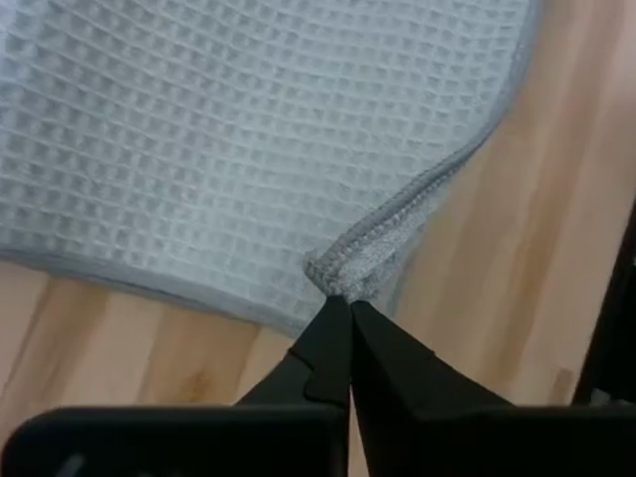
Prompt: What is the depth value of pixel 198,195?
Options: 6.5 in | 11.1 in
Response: 6.5 in

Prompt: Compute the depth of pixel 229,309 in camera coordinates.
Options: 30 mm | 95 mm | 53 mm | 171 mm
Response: 171 mm

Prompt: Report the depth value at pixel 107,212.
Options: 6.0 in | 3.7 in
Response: 6.0 in

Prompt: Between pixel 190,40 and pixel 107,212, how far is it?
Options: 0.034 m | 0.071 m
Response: 0.071 m

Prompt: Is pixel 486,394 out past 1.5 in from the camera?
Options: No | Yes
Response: Yes

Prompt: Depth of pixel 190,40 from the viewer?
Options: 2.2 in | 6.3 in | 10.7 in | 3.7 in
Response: 6.3 in

